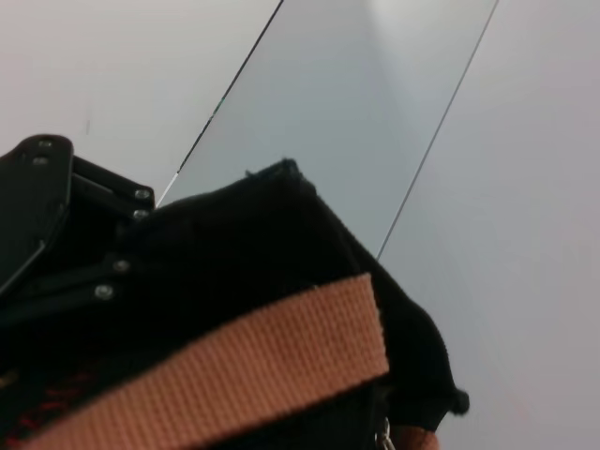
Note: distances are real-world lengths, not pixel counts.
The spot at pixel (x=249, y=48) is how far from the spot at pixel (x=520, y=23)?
roughly 43.4 cm
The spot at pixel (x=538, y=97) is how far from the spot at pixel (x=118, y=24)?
roughly 56.9 cm
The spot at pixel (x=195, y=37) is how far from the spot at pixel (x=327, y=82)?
roughly 21.8 cm
